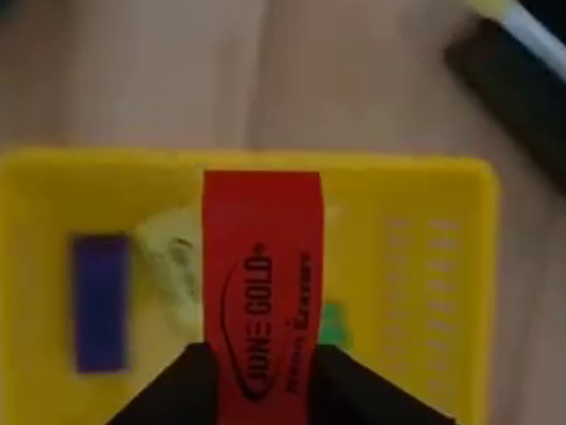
The distance of the red eraser at [263, 265] from the yellow bin at [429, 265] is about 146 mm.
The physical width of the blue eraser at [102, 300] comes out to 19 mm.
The length of the blue eraser at [102, 300] is about 49 mm.
The estimated depth of the yellow bin at [429, 265] from the camera is 228 mm.
The estimated depth of the red eraser at [263, 265] from the camera is 100 mm.
